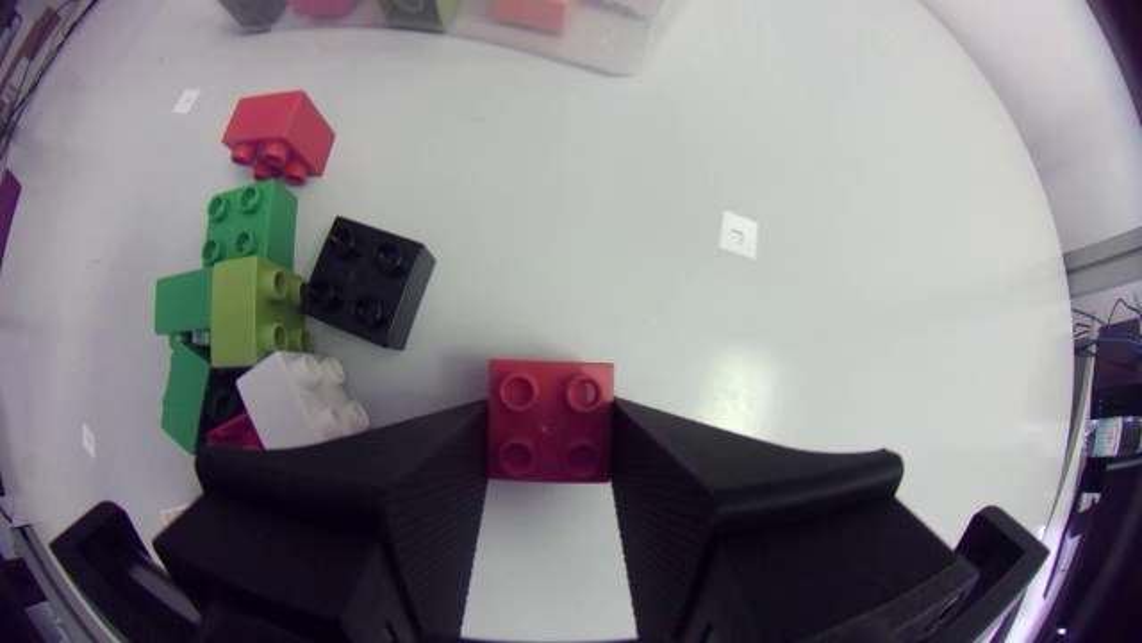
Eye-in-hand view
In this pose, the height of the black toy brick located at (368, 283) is 2.2 cm.
